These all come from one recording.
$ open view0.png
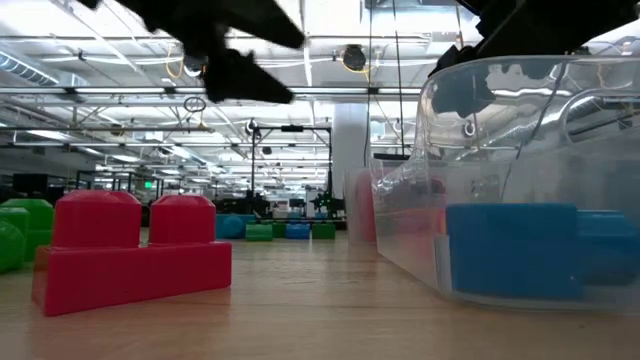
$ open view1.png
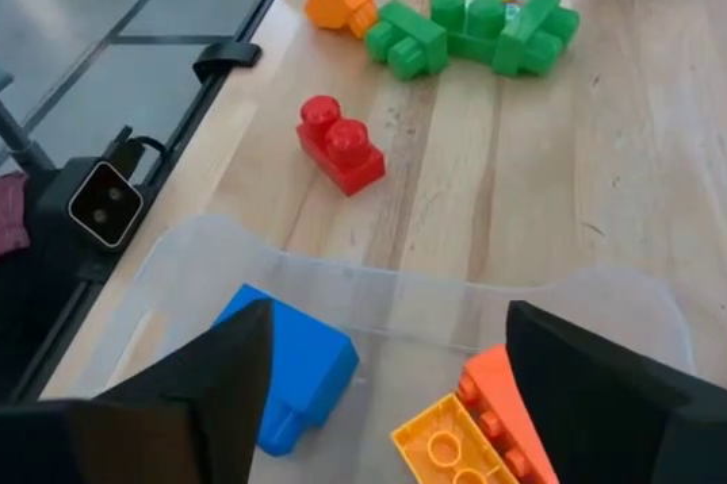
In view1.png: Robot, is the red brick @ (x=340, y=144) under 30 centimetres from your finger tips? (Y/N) Y
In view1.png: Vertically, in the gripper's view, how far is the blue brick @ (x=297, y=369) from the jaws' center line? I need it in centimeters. down by 6.2
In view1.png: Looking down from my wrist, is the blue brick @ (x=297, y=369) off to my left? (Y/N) Y
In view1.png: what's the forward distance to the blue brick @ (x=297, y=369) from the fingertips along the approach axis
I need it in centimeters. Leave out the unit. 6.2
